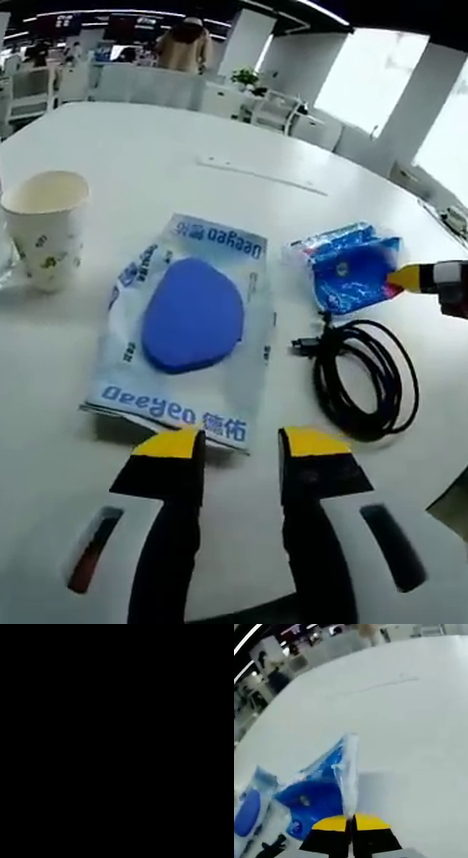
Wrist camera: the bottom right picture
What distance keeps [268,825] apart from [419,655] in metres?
0.637

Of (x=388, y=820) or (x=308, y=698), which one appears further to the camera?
(x=308, y=698)

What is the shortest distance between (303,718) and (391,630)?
9.529ft

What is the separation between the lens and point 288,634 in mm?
2550

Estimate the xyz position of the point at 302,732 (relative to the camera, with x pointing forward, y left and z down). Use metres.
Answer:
(0.334, 0.116, -0.021)

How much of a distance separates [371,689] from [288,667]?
2.733 m

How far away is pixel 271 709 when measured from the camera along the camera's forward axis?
641mm

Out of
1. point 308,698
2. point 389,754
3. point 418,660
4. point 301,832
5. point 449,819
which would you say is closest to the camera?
point 449,819

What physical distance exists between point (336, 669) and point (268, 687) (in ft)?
10.822

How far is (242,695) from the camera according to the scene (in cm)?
308.7

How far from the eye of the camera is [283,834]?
162mm

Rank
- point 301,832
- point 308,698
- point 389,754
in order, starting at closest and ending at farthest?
point 301,832, point 389,754, point 308,698

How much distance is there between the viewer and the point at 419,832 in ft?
0.373

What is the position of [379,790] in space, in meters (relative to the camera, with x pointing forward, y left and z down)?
(0.166, -0.034, 0.059)

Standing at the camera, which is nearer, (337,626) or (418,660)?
(418,660)

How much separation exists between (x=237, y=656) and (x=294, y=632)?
6.188 feet

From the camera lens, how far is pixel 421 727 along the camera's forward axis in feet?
0.675

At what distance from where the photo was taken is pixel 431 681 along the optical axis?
280 mm

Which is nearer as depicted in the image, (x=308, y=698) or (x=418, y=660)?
(x=418, y=660)

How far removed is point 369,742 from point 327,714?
0.519 feet

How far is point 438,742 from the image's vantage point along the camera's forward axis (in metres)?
0.176

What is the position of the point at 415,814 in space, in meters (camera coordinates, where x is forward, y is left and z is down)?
(0.129, -0.068, 0.075)

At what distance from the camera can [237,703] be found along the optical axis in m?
3.068
